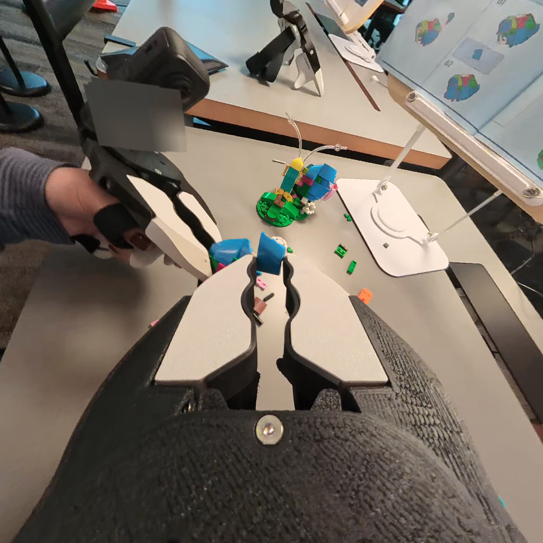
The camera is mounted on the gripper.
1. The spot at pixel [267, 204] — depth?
Around 14.3in.
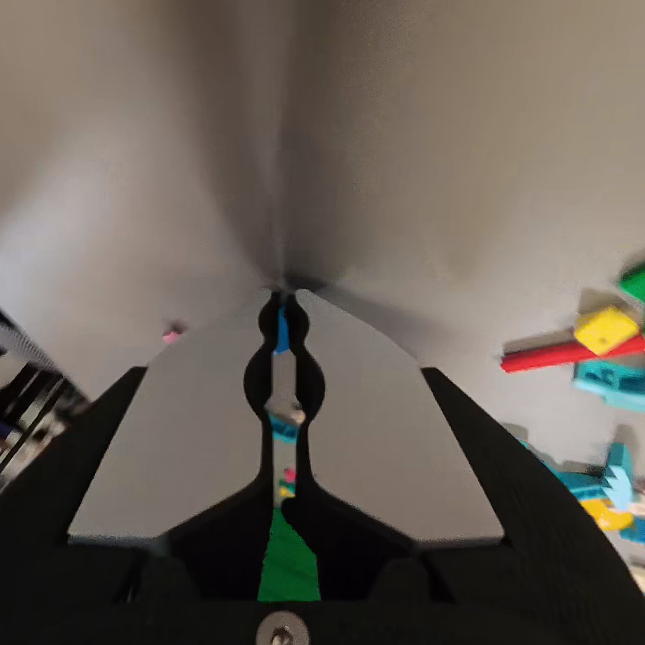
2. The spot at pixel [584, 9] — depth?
Around 2.5in.
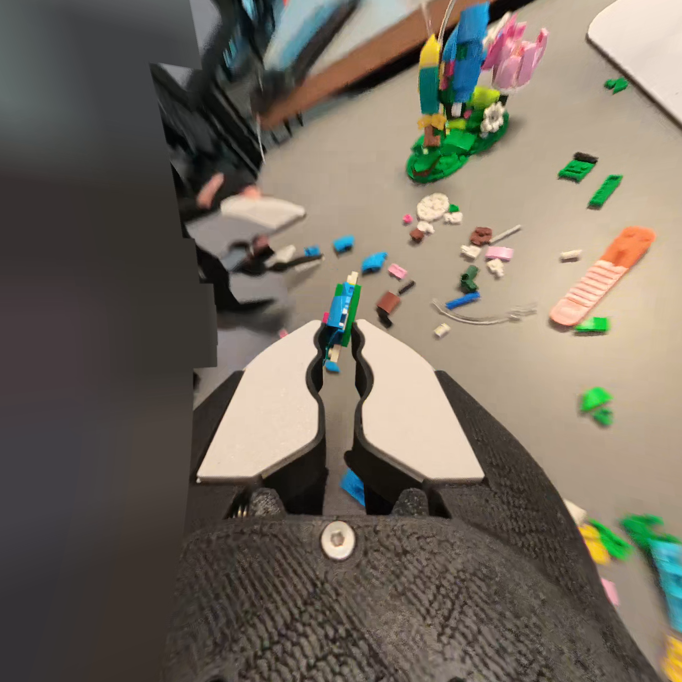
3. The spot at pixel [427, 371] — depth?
Around 3.7in.
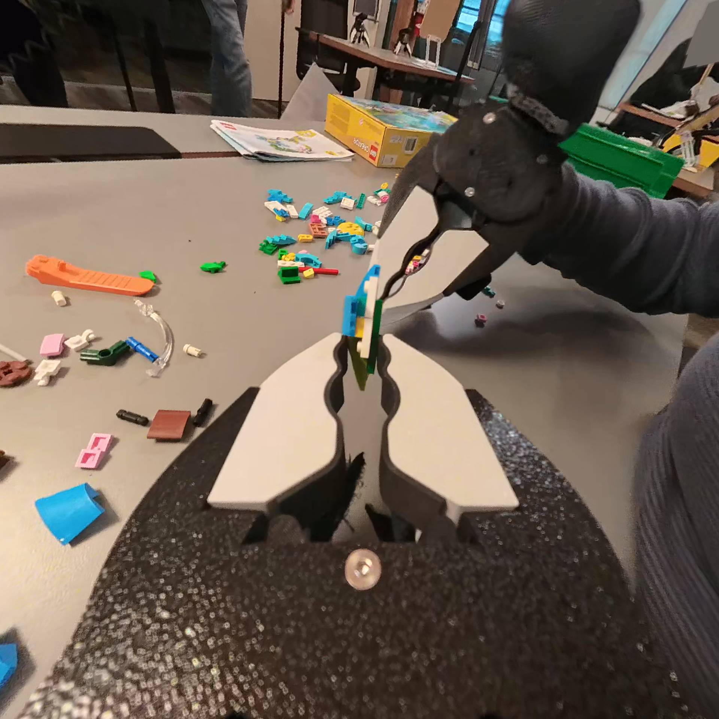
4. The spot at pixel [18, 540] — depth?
Around 4.7in.
